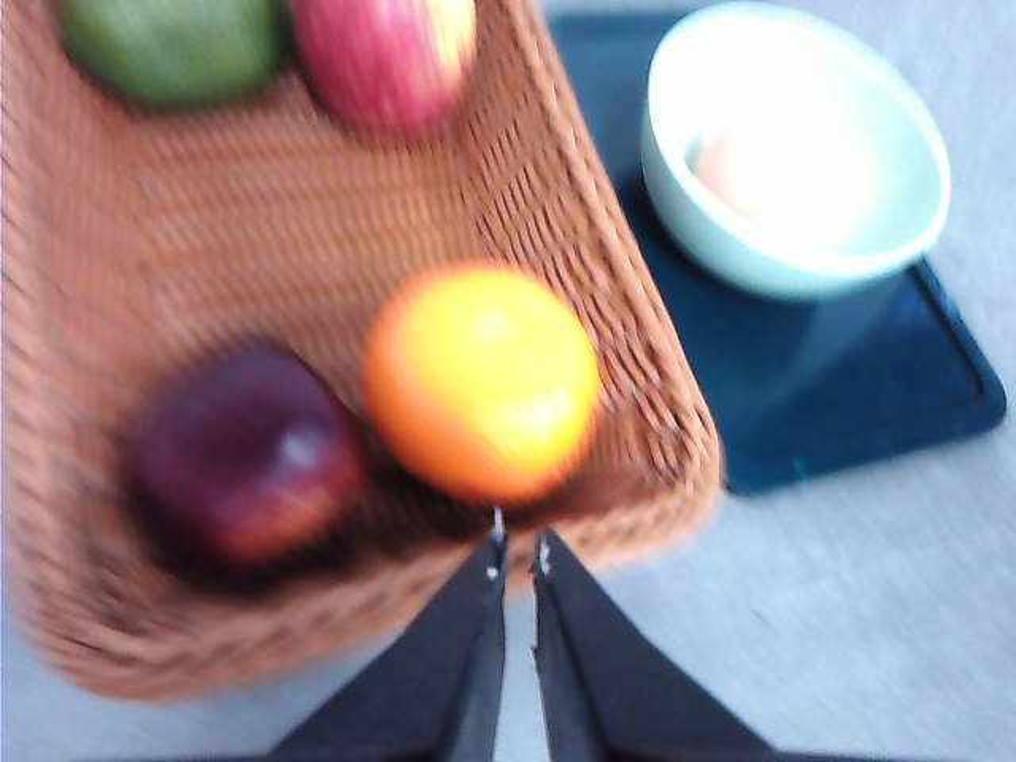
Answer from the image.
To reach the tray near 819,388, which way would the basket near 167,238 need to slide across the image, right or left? right
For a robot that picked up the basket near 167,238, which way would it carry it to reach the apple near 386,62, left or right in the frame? right
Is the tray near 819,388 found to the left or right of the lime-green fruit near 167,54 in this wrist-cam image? right
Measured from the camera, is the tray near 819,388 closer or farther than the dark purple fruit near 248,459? farther
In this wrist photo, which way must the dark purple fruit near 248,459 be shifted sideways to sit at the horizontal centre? right
